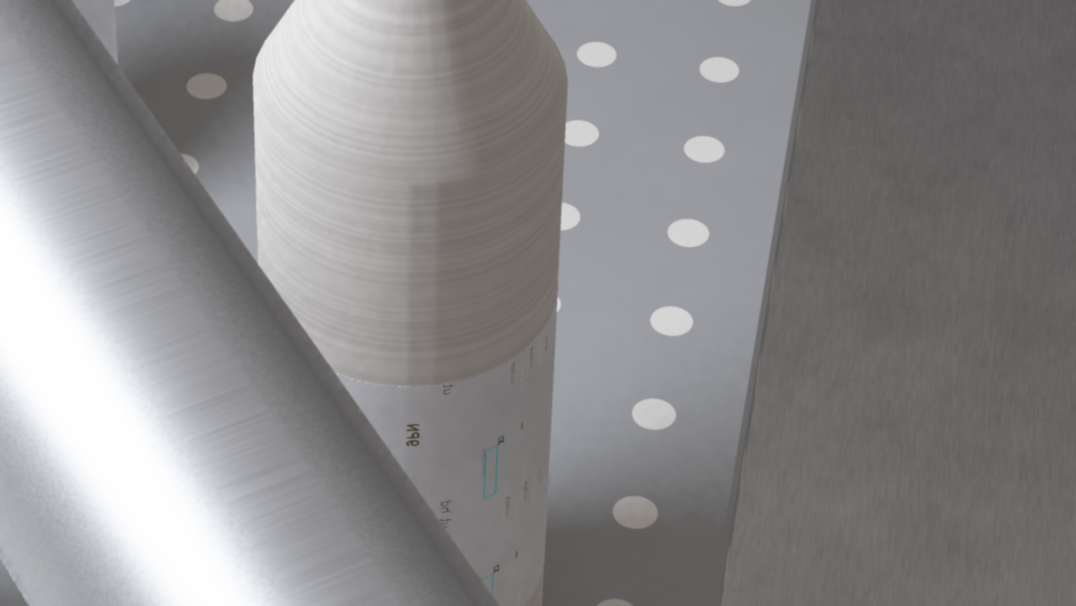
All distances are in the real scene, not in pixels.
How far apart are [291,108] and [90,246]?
34.6cm

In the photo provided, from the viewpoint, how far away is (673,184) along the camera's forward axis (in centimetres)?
133.8

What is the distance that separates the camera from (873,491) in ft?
8.064

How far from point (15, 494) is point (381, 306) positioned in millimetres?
383

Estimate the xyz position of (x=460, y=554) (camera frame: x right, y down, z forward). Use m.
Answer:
(-0.014, 0.044, 0.632)

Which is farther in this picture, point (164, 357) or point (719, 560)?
point (719, 560)

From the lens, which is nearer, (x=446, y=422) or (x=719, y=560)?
(x=446, y=422)

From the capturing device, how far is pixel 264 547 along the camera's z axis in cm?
60.6

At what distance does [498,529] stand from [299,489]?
1.566ft

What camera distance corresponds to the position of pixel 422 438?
3.443 feet

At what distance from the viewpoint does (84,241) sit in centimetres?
64.9

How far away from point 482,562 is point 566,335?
0.642 ft

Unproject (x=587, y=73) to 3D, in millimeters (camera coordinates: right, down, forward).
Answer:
(19, -87, 1383)

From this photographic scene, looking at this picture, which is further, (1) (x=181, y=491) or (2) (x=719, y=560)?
(2) (x=719, y=560)

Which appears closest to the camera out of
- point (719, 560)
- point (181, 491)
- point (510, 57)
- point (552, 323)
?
point (181, 491)

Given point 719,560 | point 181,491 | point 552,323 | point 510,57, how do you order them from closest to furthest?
point 181,491, point 510,57, point 552,323, point 719,560

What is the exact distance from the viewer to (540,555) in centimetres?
113.1

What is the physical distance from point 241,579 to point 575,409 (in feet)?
2.130

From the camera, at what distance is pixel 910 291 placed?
8.544ft

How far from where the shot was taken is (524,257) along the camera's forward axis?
3.351 feet

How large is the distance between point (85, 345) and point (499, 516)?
46.0cm

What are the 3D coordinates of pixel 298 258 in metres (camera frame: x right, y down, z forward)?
(-0.067, -0.012, 1.018)

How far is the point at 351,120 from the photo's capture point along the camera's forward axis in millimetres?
980
